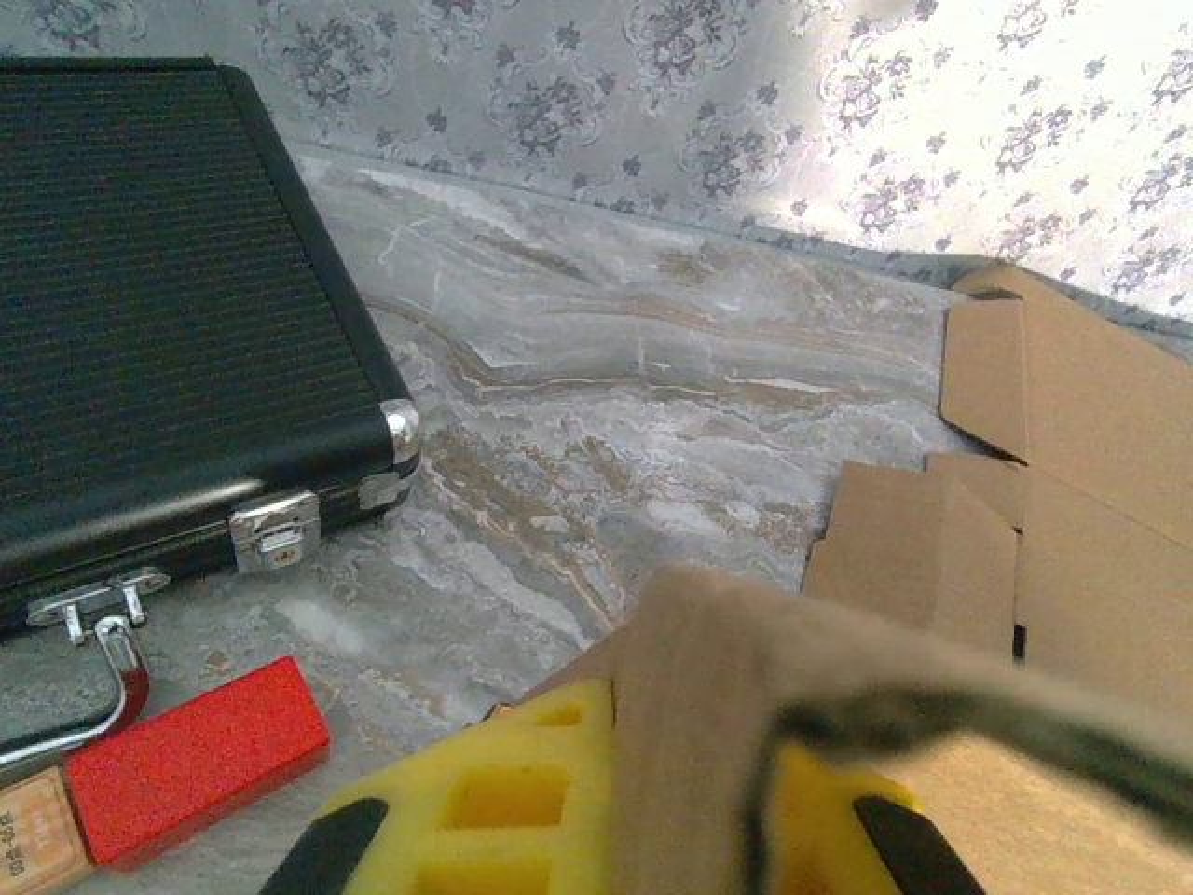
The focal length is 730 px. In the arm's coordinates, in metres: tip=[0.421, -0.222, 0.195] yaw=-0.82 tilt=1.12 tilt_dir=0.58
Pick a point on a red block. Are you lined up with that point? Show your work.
Red block: at (159, 782)
Where the gripper would land if lowered straight down: (424, 878)
Gap right in the image ≈ -0.077 m
Gap up in the image ≈ 0.016 m
Image right, in the arm's axes = (cos(yaw), sin(yaw)) = (cos(-0.82), sin(-0.82)) = (0.682, -0.731)
Image up, in the arm's axes = (-sin(yaw), cos(yaw)) = (0.731, 0.682)
Move = gap right × image right + gap up × image up = -0.077 × (0.682, -0.731) + 0.016 × (0.731, 0.682) = (-0.041, 0.067) m
Goal = tip + move = (0.421, -0.222) + (-0.041, 0.067) = (0.380, -0.155) m
Distance to move = √((-0.041)² + 0.067²) = 0.079 m
Lined up (within 0.02 m)? 0.079 ≥ 0.02, so no
